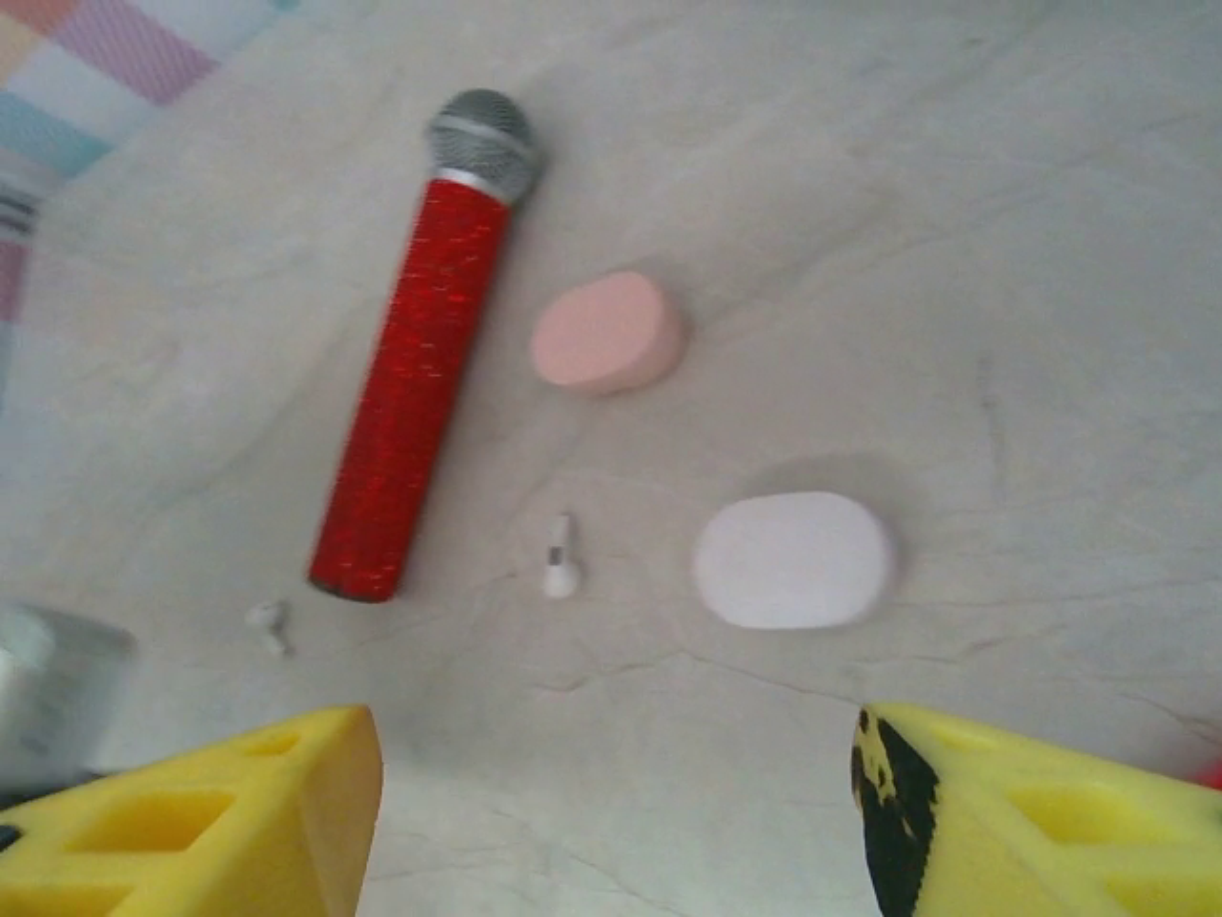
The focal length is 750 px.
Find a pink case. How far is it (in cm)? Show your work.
Location: (608, 333)
Opposite edges: (536, 365), (680, 310)
Size in pixels = sqrt((680 - 536)**2 + (365 - 310)**2) = 154 px
Actual size ~ 6.0 cm
Distance = focal length * actual size / size in pixels = 750 * 6.0 / 154 = 29.2 cm
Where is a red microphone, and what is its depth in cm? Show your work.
Location: (411, 363)
Opposite edges: (336, 595), (503, 95)
Size in pixels = sqrt((503 - 336)**2 + (595 - 95)**2) = 527 px
Actual size ~ 22.6 cm
Distance = focal length * actual size / size in pixels = 750 * 22.6 / 527 = 32.2 cm
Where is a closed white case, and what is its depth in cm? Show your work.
Location: (795, 560)
Opposite edges: (694, 560), (894, 560)
Size in pixels = 894 - 694 = 200 px
Actual size ~ 6.0 cm
Distance = focal length * actual size / size in pixels = 750 * 6.0 / 200 = 22.5 cm
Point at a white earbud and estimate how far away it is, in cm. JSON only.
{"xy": [560, 564], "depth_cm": 28.4}
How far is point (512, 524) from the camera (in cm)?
31.6
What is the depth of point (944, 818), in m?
0.068
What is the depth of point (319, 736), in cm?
7.9
